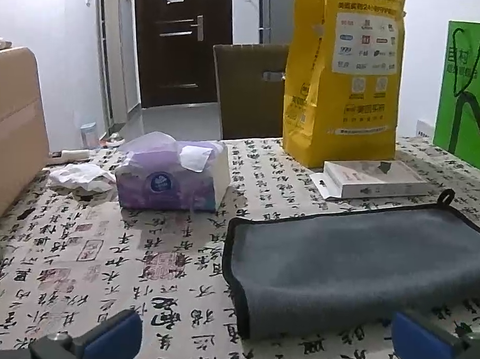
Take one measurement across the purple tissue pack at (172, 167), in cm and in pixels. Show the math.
Real span ≈ 9.0 cm
Edges: (171, 209), (173, 138)
Span in pixels = √((173 − 171)² + (209 − 138)²) = 71 px
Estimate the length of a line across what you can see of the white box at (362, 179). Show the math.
Real span ≈ 16.7 cm
Edges: (312, 180), (422, 178)
Span in pixels = √((422 − 312)² + (180 − 178)²) = 110 px
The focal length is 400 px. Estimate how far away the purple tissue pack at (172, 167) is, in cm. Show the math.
Distance = focal length × real span / span in pixels = 400 × 9.0 / 71 = 50.7 cm
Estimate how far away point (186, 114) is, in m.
4.28
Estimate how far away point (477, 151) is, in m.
0.66
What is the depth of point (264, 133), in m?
1.34
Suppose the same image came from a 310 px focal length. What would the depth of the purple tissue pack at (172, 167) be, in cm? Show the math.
Distance = focal length × real span / span in pixels = 310 × 9.0 / 71 = 39.3 cm
